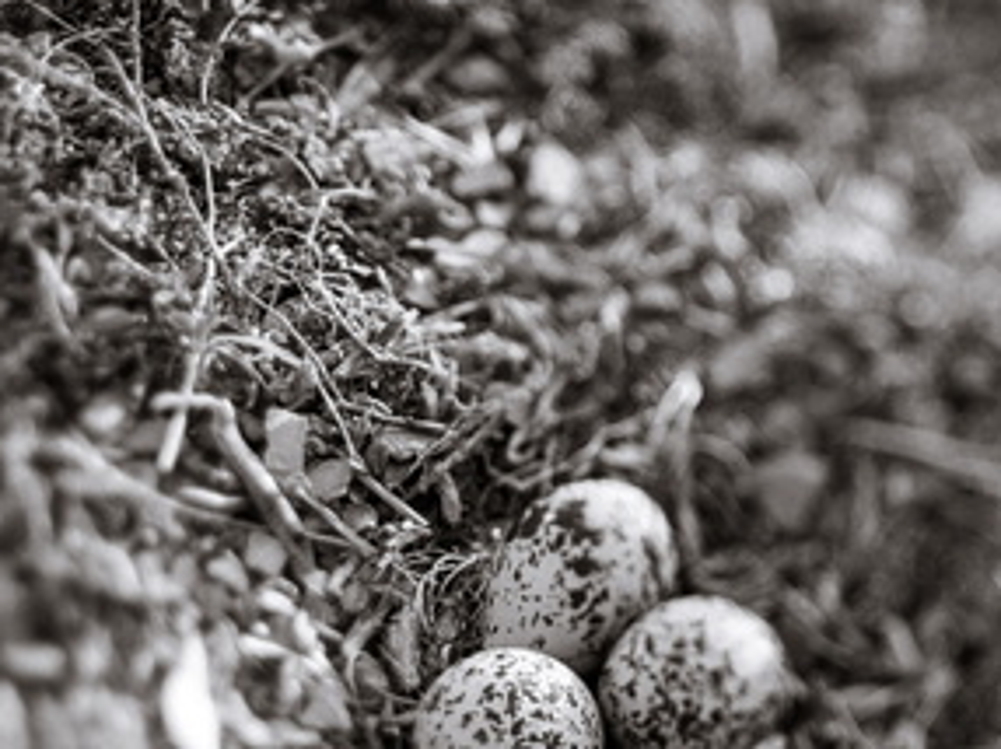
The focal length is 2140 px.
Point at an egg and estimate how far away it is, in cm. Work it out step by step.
Pixel: (579, 572)
Opposite edges: (484, 645), (656, 502)
Span in pixels = sqrt((656 - 484)^2 + (645 - 502)^2) = 224 px
True span: about 3.7 cm
Depth = focal length * true span / span in pixels = 2140 * 3.7 / 224 = 35.3 cm
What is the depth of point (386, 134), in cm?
37.7
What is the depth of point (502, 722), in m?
0.332
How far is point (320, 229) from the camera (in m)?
0.356
